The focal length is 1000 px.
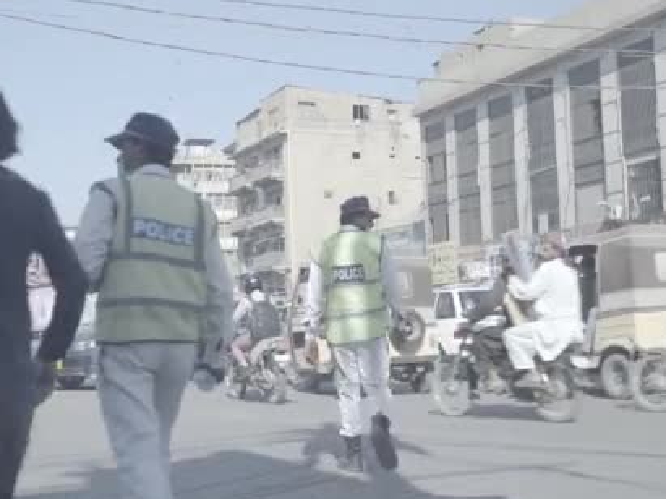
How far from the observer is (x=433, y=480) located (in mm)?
6519

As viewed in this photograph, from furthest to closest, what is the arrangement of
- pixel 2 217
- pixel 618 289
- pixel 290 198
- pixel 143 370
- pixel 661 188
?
pixel 290 198 → pixel 661 188 → pixel 618 289 → pixel 143 370 → pixel 2 217

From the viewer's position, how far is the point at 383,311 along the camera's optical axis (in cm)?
707

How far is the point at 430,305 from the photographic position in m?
16.1

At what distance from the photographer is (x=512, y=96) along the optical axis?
40.0m

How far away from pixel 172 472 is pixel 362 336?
5.83ft

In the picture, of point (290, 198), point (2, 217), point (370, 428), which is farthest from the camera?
point (290, 198)

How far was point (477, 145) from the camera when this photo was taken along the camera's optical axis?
4250 centimetres

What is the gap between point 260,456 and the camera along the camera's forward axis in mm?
8001

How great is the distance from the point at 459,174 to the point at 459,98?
3.34 m

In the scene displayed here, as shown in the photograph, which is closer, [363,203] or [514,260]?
[363,203]

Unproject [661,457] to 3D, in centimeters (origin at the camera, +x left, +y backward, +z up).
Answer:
(-239, -720, -151)

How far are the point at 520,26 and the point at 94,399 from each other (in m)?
30.4

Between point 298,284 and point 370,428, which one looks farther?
point 298,284

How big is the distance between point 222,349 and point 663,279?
34.9 feet

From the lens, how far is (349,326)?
6.97 m

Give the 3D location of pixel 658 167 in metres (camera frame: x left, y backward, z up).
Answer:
(-10.74, -32.73, 2.70)

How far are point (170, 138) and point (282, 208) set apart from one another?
61497mm

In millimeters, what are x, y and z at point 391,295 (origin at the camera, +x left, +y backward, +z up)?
(-423, -7212, -334)

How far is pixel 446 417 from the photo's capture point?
11.0 meters

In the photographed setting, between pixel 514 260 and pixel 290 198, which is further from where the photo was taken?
pixel 290 198

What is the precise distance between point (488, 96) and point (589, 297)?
27129 mm

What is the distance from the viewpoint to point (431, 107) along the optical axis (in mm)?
45065
